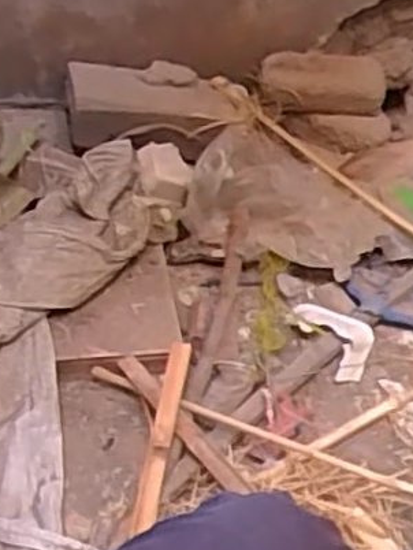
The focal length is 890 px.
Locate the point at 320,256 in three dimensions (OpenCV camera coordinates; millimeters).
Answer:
(172, -27, 1377)

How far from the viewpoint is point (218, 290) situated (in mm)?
1372

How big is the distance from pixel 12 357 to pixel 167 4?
65.1 centimetres

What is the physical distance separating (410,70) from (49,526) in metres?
1.061

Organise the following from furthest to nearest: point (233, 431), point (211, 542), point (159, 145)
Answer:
point (159, 145) > point (233, 431) > point (211, 542)

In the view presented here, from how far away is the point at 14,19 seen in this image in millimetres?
1492

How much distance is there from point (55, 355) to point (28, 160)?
0.365 m

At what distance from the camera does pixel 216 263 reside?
1.425 m

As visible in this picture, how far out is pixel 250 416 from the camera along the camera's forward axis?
119.4 centimetres

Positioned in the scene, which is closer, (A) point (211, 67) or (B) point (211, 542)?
(B) point (211, 542)

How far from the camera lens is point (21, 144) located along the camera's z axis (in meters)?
1.438

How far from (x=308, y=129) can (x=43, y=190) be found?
0.464m

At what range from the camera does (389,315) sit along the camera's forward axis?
1.360m

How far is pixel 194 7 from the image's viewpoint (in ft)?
4.852

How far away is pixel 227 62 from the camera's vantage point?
156.9cm

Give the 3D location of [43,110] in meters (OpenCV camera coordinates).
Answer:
(-0.293, -0.296, 1.590)

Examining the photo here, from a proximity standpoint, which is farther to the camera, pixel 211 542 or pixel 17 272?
pixel 17 272

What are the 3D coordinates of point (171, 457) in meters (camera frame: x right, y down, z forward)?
(-0.045, 0.237, 1.143)

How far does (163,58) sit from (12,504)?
2.731 feet

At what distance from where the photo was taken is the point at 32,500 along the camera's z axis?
110.4cm

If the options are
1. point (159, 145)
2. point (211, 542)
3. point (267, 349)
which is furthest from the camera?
point (159, 145)

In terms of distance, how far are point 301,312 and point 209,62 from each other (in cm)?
49.8

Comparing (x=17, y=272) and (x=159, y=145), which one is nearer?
(x=17, y=272)
